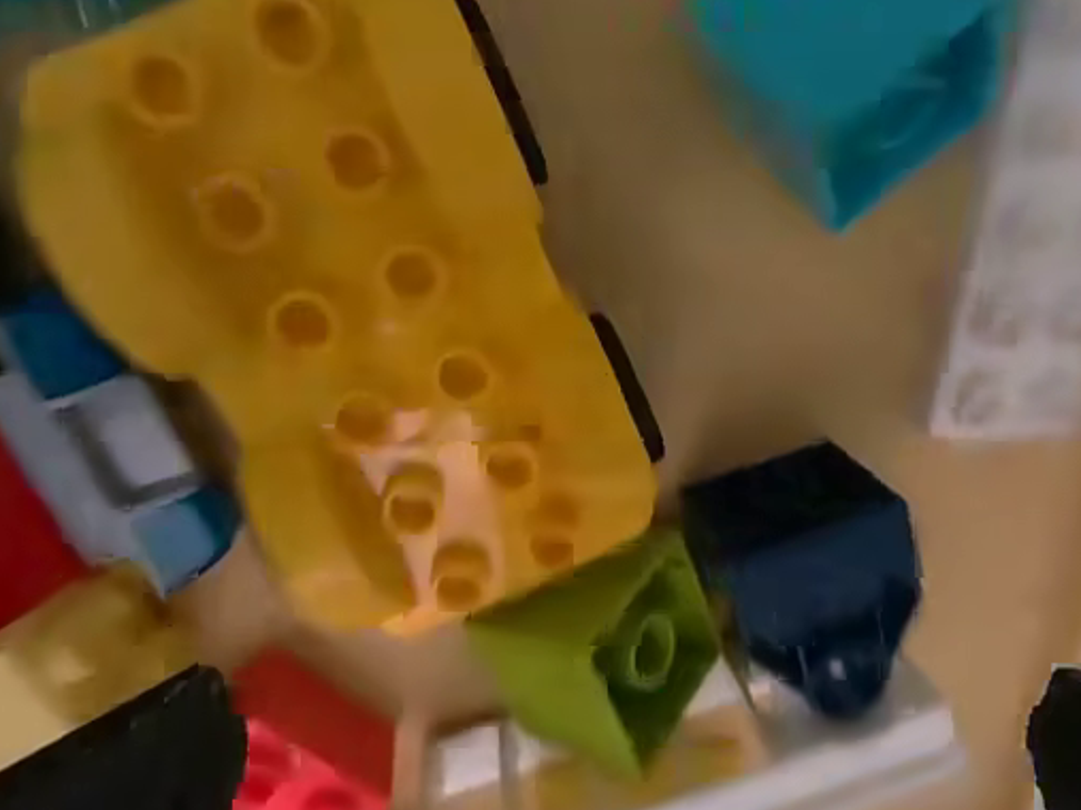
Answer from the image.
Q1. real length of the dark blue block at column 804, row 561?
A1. 50 mm

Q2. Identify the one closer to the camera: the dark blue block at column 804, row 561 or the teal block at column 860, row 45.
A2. The teal block

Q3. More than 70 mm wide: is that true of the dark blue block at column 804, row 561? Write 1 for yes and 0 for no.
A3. 0

